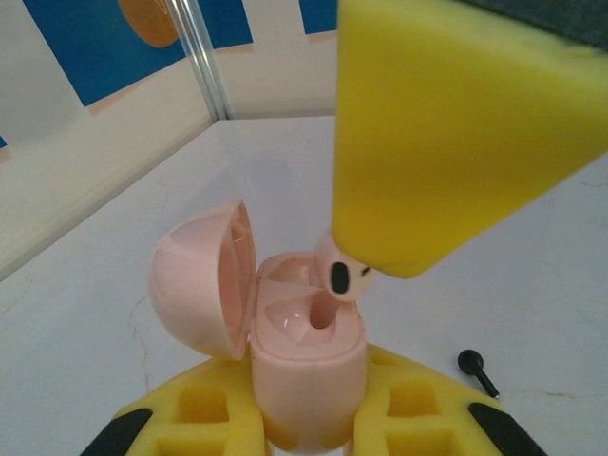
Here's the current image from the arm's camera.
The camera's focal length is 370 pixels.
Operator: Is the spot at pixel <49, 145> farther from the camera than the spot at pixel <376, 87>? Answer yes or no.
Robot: Yes
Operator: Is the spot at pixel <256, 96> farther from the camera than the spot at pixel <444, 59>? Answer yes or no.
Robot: Yes
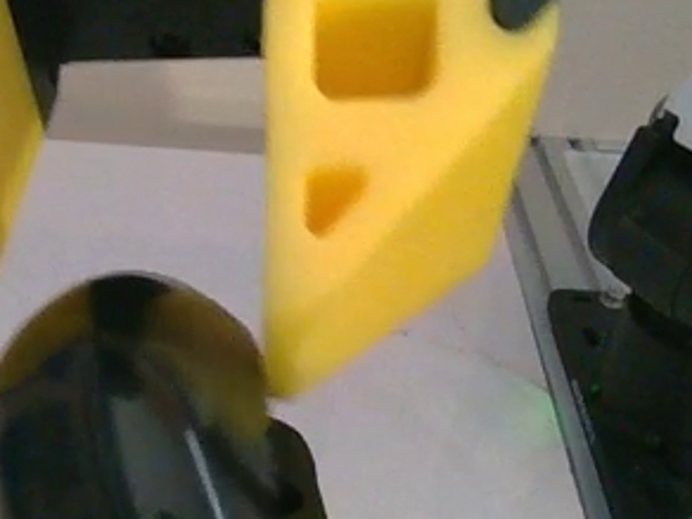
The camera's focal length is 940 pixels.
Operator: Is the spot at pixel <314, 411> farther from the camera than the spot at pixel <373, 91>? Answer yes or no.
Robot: Yes
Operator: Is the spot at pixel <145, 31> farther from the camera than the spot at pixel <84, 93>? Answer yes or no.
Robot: No
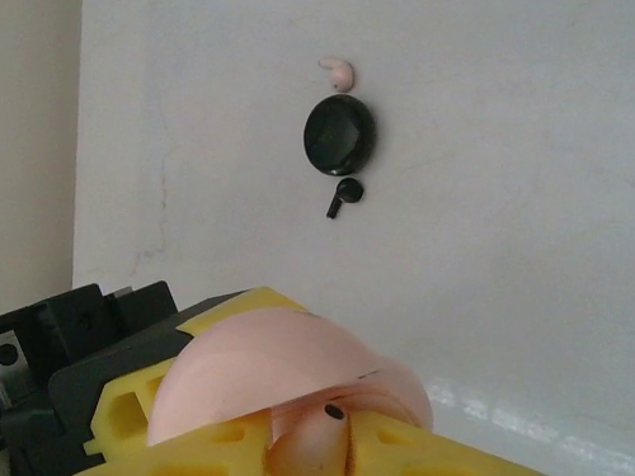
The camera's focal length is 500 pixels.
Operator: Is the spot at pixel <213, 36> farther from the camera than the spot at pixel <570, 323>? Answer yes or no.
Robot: Yes
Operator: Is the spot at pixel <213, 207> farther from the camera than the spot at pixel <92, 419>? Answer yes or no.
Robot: Yes
